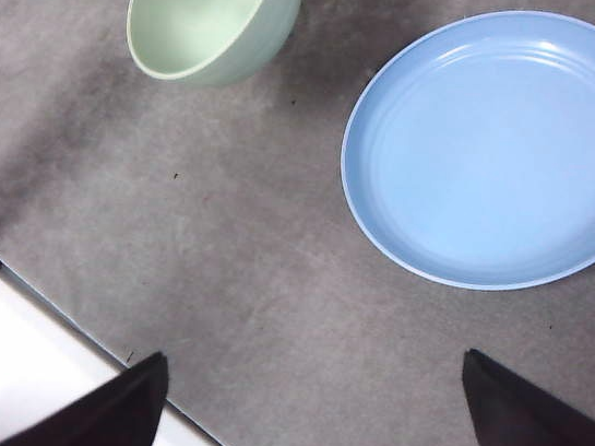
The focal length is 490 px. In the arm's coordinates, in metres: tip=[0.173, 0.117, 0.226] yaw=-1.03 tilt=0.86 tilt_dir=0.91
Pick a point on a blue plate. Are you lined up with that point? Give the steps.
Blue plate: pixel (503, 147)
Spot straight below the gripper: (443, 427)
Gap right in the image ≈ 0.060 m
Gap up in the image ≈ 0.179 m
Image right, in the arm's axes = (cos(yaw), sin(yaw)) = (cos(-1.03), sin(-1.03)) = (0.515, -0.857)
Image up, in the arm's axes = (-sin(yaw), cos(yaw)) = (0.857, 0.515)
Move = gap right · image right + gap up · image up = 0.060 · (0.515, -0.857) + 0.179 · (0.857, 0.515) = (0.184, 0.041) m
Goal = tip + move = (0.173, 0.117) + (0.184, 0.041) = (0.357, 0.158) m
Length of the move = √(0.184² + 0.041²) = 0.189 m
Lined up (within 0.02 m)? 0.189 ≥ 0.02, so no
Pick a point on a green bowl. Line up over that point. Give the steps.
Green bowl: pixel (211, 33)
Spot straight below the gripper: (443, 427)
Gap right in the image ≈ -0.137 m
Gap up in the image ≈ 0.284 m
Image right, in the arm's axes = (cos(yaw), sin(yaw)) = (cos(-1.03), sin(-1.03)) = (0.515, -0.857)
Image up, in the arm's axes = (-sin(yaw), cos(yaw)) = (0.857, 0.515)
Move = gap right · image right + gap up · image up = -0.137 · (0.515, -0.857) + 0.284 · (0.857, 0.515) = (0.173, 0.264) m
Goal = tip + move = (0.173, 0.117) + (0.173, 0.264) = (0.346, 0.381) m
Length of the move = √(0.173² + 0.264²) = 0.316 m
Lined up before the move (within 0.02 m)? 0.316 ≥ 0.02, so no
